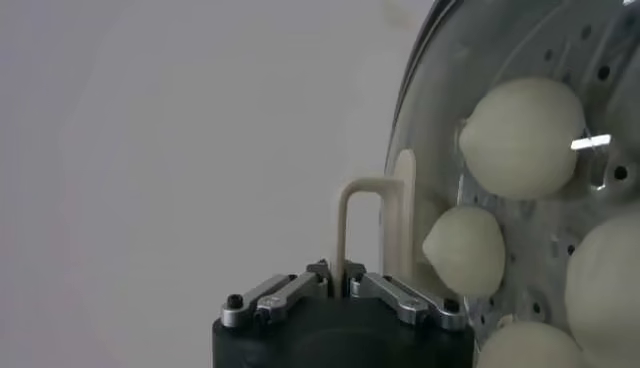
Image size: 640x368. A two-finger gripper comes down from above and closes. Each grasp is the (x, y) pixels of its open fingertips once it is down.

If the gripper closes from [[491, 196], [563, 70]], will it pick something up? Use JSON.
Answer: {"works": true}

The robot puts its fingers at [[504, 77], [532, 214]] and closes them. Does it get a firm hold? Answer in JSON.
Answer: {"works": true}

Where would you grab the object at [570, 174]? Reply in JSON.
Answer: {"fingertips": [[517, 208], [533, 66]]}

